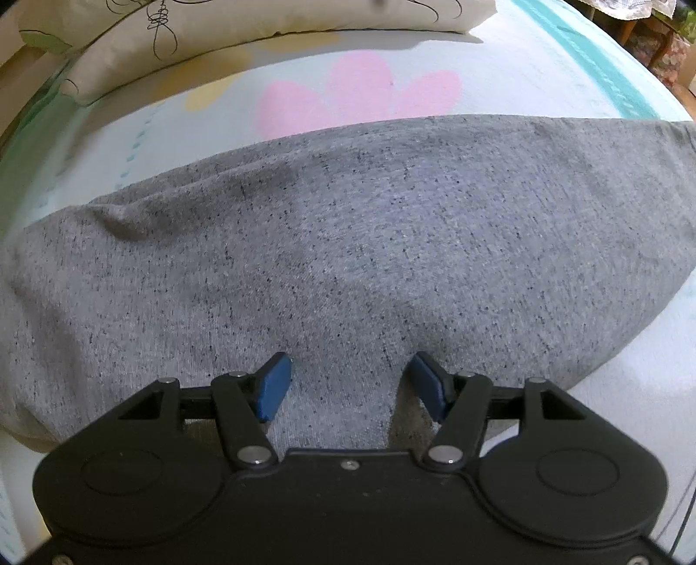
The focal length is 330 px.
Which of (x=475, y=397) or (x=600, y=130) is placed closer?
(x=475, y=397)

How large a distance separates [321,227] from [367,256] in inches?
1.16

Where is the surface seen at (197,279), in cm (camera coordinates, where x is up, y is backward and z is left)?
(0.4, -16.5, 8.7)

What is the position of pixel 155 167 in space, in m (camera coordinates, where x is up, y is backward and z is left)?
(0.097, -0.216, 0.163)

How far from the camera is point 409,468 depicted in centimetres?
5.7

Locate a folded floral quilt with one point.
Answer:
(244, 31)

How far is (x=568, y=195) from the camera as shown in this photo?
17.9 cm

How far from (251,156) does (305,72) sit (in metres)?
0.14

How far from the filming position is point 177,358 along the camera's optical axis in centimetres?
14.6

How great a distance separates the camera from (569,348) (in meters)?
0.14

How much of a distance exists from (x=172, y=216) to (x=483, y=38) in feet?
1.31

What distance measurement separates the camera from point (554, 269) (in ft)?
0.52

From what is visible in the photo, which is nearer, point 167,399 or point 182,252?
point 167,399

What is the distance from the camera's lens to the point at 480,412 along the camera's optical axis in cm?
7.6

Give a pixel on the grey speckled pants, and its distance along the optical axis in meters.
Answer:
(348,243), 0.167 meters

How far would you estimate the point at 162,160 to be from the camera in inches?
8.65

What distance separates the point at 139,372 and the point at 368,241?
14.2 cm

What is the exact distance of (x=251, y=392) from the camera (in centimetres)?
10.0

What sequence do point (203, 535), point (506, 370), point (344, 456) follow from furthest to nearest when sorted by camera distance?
1. point (506, 370)
2. point (344, 456)
3. point (203, 535)
